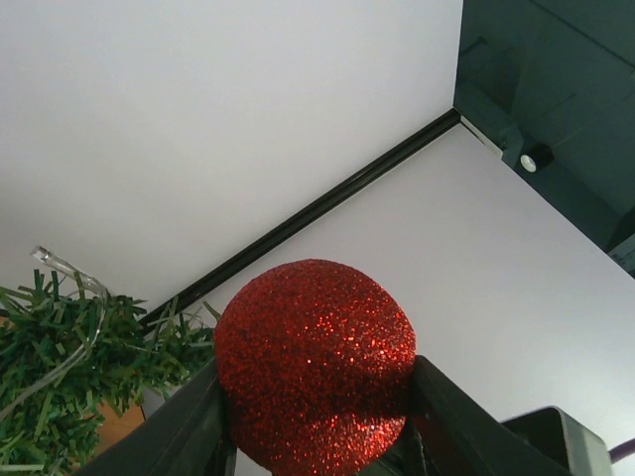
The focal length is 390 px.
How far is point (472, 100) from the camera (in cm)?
331.5
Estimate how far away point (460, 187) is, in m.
0.854
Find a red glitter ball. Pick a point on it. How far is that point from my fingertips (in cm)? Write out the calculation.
Where the fingertips would meet: pixel (319, 381), depth ≈ 9.5 cm
Red glitter ball: pixel (316, 342), depth ≈ 8.1 cm
Forward = object depth - fingertip depth = 8.1 - 9.5 = -1.4 cm
Right of the fingertips ≈ -0.1 cm
Down from the fingertips ≈ -1.3 cm
Distance = √(forward² + right² + down²) = √((-1.4)² + (-0.1)² + (-1.3)²) = 1.9 cm
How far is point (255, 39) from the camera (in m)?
0.521
